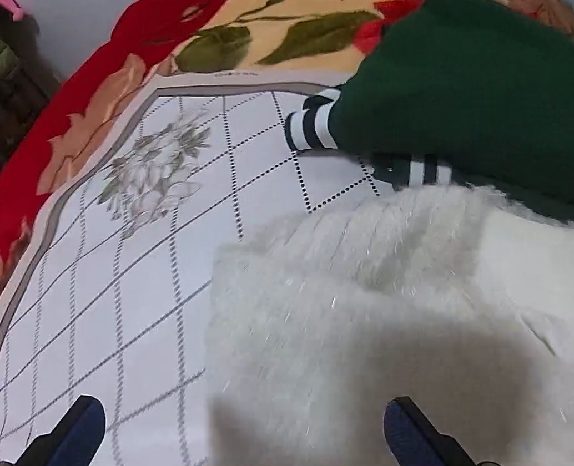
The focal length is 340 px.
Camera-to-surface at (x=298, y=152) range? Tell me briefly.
0.292 m from the camera.
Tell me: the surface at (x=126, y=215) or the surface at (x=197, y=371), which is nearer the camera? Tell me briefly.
The surface at (x=197, y=371).
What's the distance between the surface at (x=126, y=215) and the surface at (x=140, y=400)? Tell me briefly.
My estimate is 0.177 m.
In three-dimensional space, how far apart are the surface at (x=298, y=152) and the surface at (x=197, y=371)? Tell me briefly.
roughly 0.197 m
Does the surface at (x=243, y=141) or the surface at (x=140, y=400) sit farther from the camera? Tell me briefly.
The more distant is the surface at (x=243, y=141).
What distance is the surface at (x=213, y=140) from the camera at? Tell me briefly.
About 0.328 m from the camera.
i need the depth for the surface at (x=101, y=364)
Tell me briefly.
Its depth is about 0.222 m.
